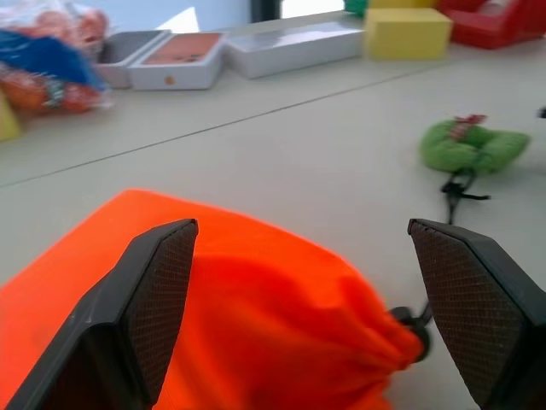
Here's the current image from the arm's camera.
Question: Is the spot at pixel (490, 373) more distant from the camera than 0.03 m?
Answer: Yes.

